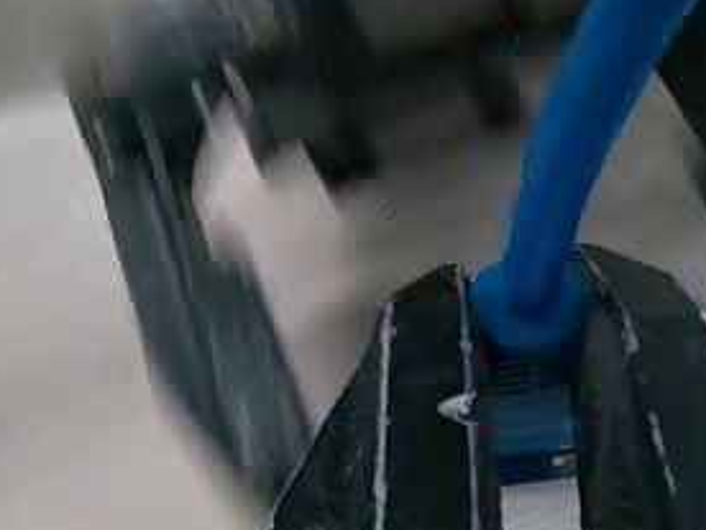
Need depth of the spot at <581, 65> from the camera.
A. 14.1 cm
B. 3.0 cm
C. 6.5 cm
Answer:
C.
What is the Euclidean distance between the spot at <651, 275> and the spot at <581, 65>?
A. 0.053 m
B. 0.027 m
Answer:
B.
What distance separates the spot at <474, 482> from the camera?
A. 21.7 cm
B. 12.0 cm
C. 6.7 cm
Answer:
C.
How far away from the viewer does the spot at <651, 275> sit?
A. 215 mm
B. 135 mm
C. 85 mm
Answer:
C.
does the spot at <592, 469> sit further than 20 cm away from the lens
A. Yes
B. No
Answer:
B.
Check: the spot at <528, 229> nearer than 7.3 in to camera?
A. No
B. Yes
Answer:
B.
